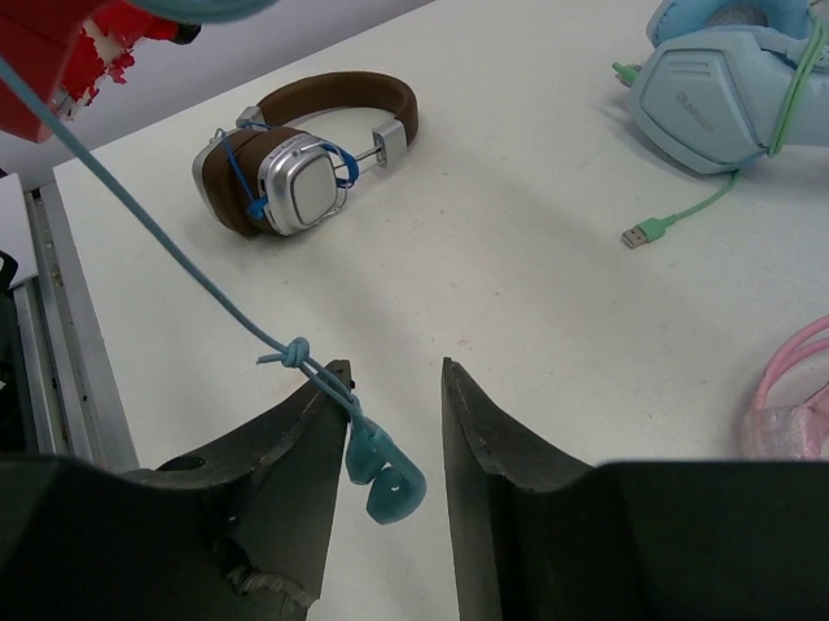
how much do we shift the wrist sideways to center the fingers on the earcup seen at (678, 18)
Options: 20 cm right | 20 cm left
Answer: 20 cm right
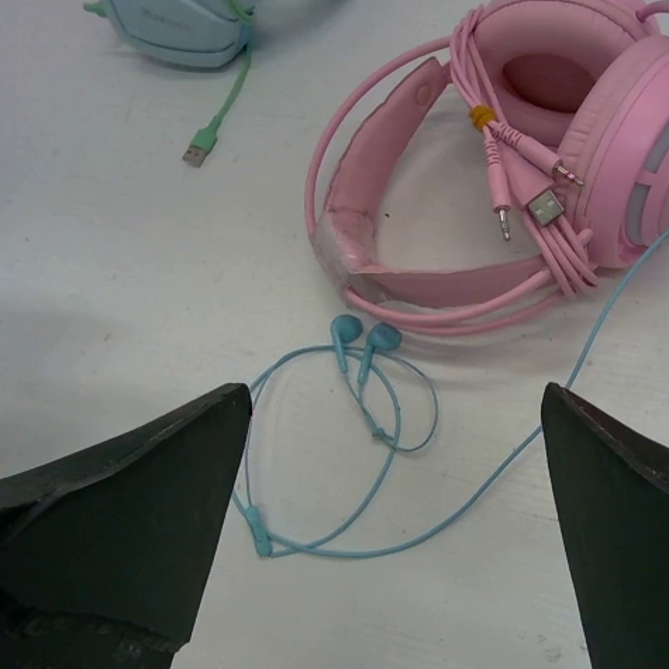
how much do we shift the wrist sideways to center the fingers on the headphones seen at (596, 111)
Options: 8 cm right | 8 cm left
Answer: 8 cm right
